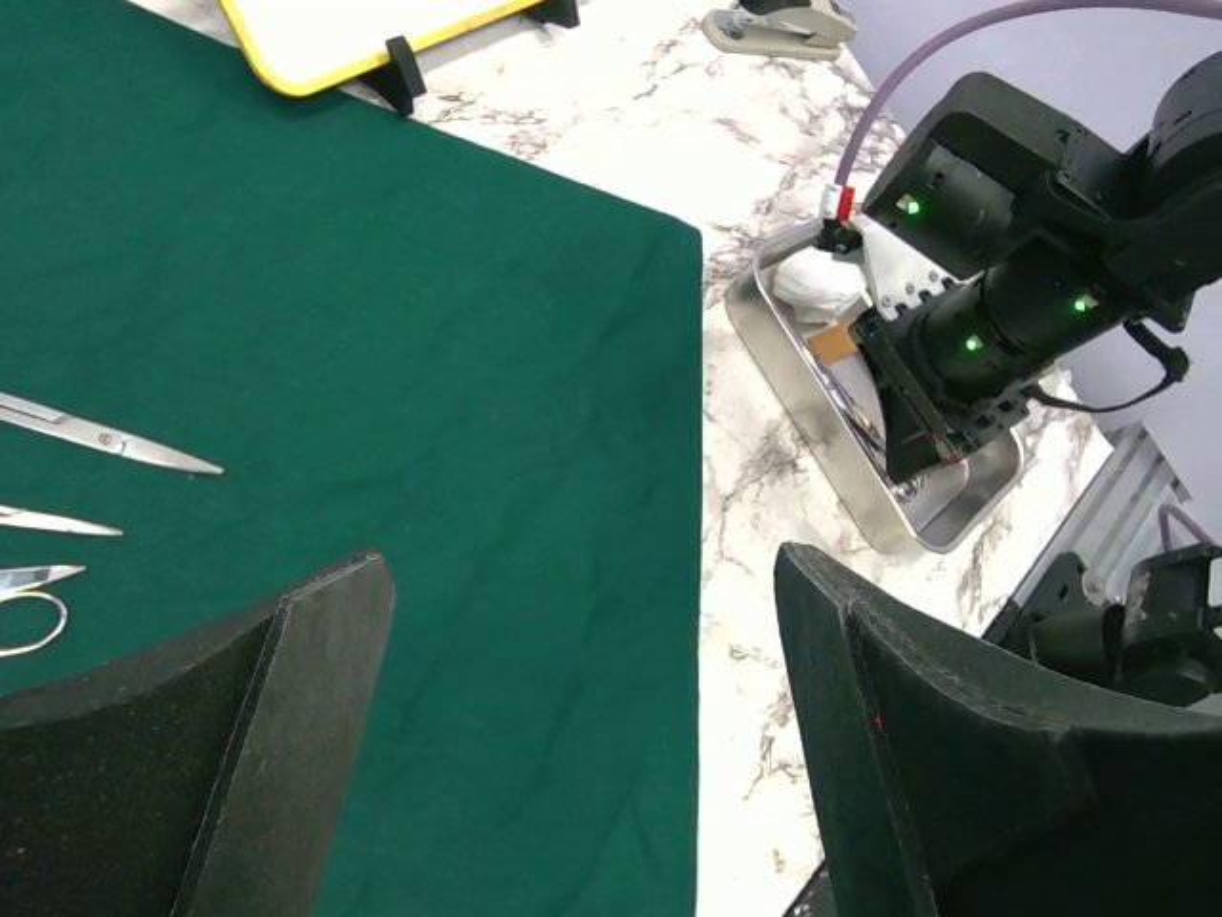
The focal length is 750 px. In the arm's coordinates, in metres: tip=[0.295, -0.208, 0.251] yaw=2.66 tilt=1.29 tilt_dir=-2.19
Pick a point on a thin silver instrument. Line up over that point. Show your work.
Thin silver instrument: at (20, 411)
Spot straight below the gripper: (373, 678)
Gap right in the image ≈ -0.157 m
Gap up in the image ≈ 0.099 m
Image right, in the arm's axes = (cos(yaw), sin(yaw)) = (cos(2.66), sin(2.66)) = (-0.886, 0.463)
Image up, in the arm's axes = (-sin(yaw), cos(yaw)) = (-0.463, -0.886)
Move = gap right * image right + gap up * image up = -0.157 * (-0.886, 0.463) + 0.099 * (-0.463, -0.886) = (0.093, -0.160) m
Target = tip + move = (0.295, -0.208) + (0.093, -0.160) = (0.388, -0.368) m
Length of the move = sqrt(0.093^2 + (-0.160)^2) = 0.185 m
Already lined up (within 0.02 m)? 0.185 >= 0.02, so no
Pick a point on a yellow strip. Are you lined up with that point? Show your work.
Yellow strip: at (333, 77)
Spot straight below the gripper: (373, 678)
Gap right in the image ≈ -0.064 m
Gap up in the image ≈ 0.303 m
Image right, in the arm's axes = (cos(yaw), sin(yaw)) = (cos(2.66), sin(2.66)) = (-0.886, 0.463)
Image up, in the arm's axes = (-sin(yaw), cos(yaw)) = (-0.463, -0.886)
Move = gap right * image right + gap up * image up = -0.064 * (-0.886, 0.463) + 0.303 * (-0.463, -0.886) = (-0.084, -0.298) m
Target = tip + move = (0.295, -0.208) + (-0.084, -0.298) = (0.211, -0.506) m
Length of the move = sqrt((-0.084)^2 + (-0.298)^2) = 0.310 m
Lined up (within 0.02 m)? 0.310 >= 0.02, so no
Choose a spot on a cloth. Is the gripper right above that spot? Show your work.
Cloth: at (426, 342)
Spot straight below the gripper: (373, 678)
Gap right in the image ≈ 0.007 m
Gap up in the image ≈ 0.175 m
Image right, in the arm's axes = (cos(yaw), sin(yaw)) = (cos(2.66), sin(2.66)) = (-0.886, 0.463)
Image up, in the arm's axes = (-sin(yaw), cos(yaw)) = (-0.463, -0.886)
Move = gap right * image right + gap up * image up = 0.007 * (-0.886, 0.463) + 0.175 * (-0.463, -0.886) = (-0.087, -0.152) m
Target = tip + move = (0.295, -0.208) + (-0.087, -0.152) = (0.208, -0.360) m
Length of the move = sqrt((-0.087)^2 + (-0.152)^2) = 0.175 m
Lined up (within 0.02 m)? 0.175 >= 0.02, so no
